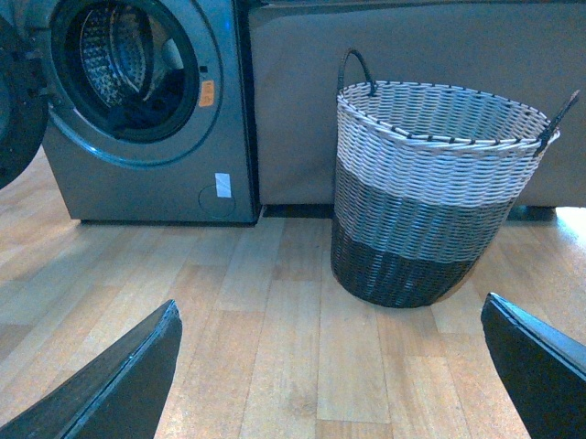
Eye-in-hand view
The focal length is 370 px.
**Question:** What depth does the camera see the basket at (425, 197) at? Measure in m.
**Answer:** 0.677 metres

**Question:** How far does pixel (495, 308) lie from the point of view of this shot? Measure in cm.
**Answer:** 9.4 centimetres

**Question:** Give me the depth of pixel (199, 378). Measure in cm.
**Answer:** 70.4 centimetres

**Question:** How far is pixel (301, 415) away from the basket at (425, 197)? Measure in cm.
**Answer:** 45.2 centimetres

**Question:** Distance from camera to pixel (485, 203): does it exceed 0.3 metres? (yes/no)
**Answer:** yes

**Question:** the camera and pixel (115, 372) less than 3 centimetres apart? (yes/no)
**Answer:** no

